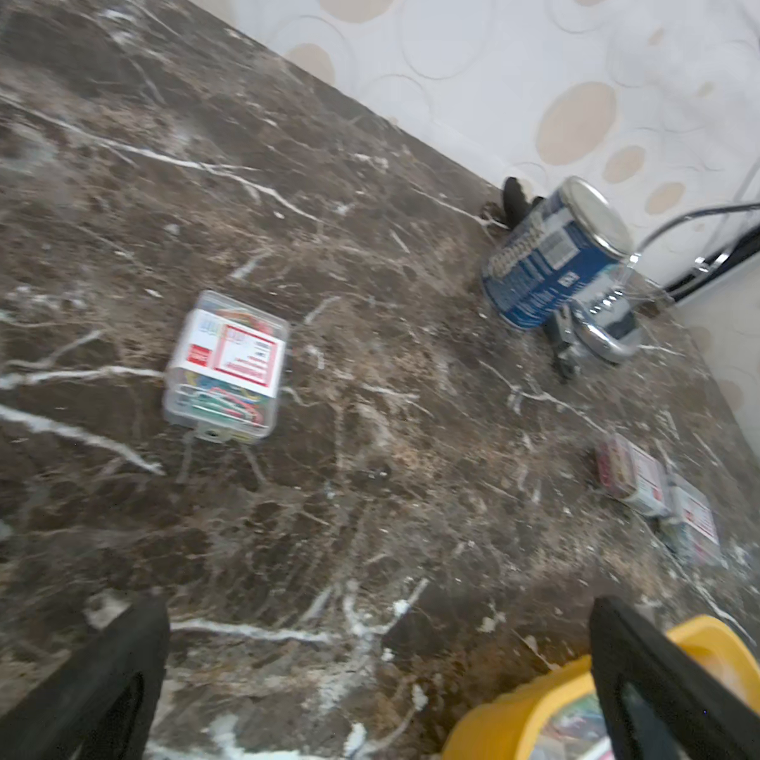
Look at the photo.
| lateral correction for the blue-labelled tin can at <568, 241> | right: 0.165 m |
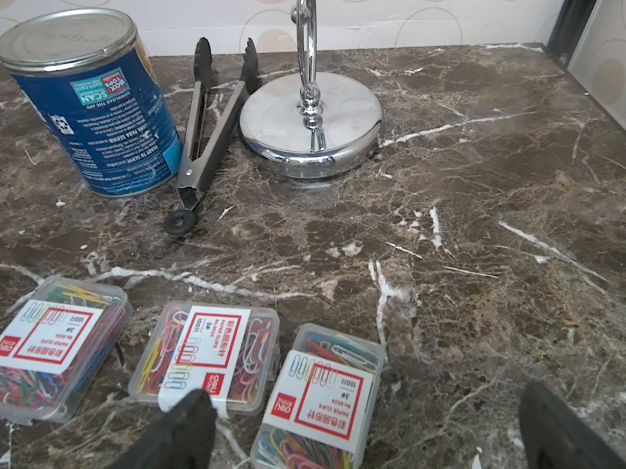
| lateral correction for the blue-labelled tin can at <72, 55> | left: 0.193 m |
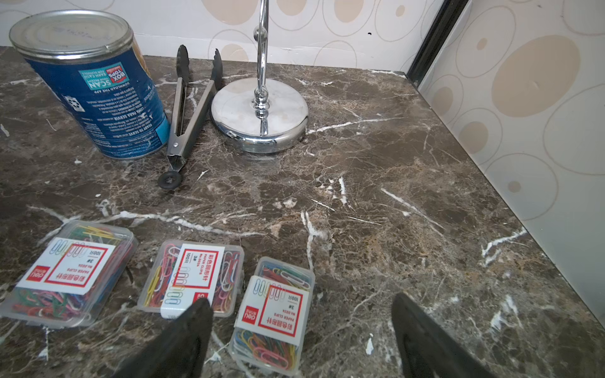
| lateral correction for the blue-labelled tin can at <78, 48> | left: 0.184 m |
